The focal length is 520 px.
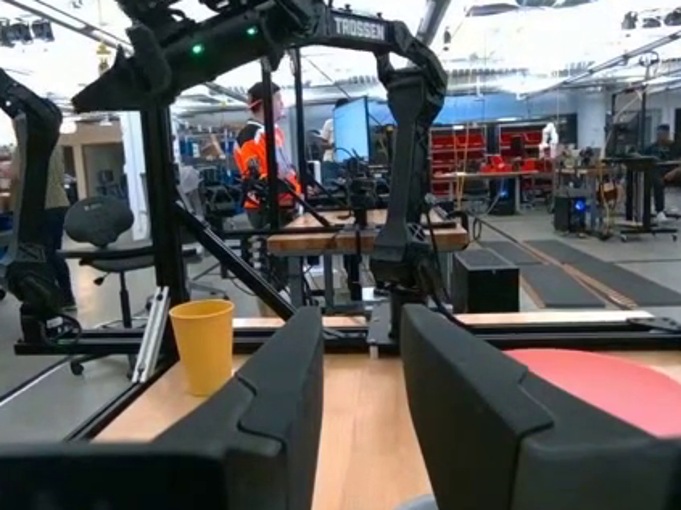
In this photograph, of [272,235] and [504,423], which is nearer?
[504,423]

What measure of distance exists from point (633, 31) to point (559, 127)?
1.185 metres

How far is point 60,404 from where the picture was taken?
255.2 cm

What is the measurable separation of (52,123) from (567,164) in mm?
5680

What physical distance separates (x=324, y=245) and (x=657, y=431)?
153.7 cm

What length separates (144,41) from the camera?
0.440 meters

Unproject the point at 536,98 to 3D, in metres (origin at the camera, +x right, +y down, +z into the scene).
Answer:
(2.134, -1.704, 5.712)

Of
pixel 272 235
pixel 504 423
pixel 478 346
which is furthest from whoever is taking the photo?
pixel 272 235

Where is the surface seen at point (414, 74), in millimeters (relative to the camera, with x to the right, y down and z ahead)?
(102, -250, 720)

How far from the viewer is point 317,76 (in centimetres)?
471.8

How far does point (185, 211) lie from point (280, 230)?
1.427 meters

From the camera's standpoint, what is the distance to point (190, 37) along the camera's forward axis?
0.504m

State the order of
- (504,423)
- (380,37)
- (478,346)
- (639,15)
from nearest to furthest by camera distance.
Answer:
(504,423), (478,346), (380,37), (639,15)

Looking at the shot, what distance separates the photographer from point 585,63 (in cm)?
556.8

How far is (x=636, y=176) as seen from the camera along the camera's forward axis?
17.896 feet

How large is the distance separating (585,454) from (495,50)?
6.091m

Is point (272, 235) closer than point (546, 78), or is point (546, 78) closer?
point (272, 235)

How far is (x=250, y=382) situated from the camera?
70 mm

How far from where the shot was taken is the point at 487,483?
0.070 metres

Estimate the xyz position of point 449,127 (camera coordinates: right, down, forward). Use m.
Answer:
(1.178, -1.378, 5.660)

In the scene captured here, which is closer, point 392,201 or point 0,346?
point 392,201

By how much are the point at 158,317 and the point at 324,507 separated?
1.490ft

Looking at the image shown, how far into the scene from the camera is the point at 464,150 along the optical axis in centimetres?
567.0
